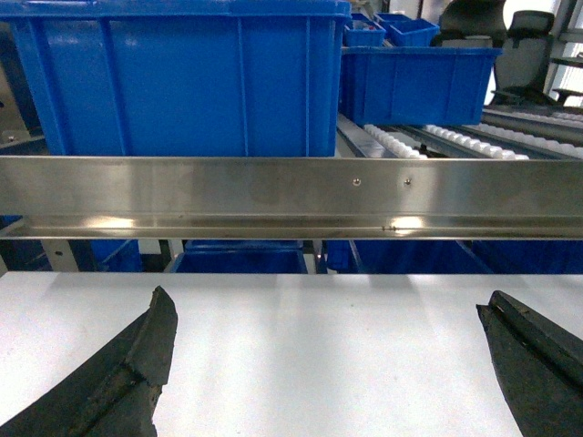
left or right from the jaws to the large blue crate: left
left or right from the jaws to the rail: left
wrist image vertical delta from the tool axis to the large blue crate (meters; use signs: + is down): -0.011
fingers to the large blue crate forward along the gripper's axis (meters): 0.325
TCP approach distance the rail (meters): 0.301
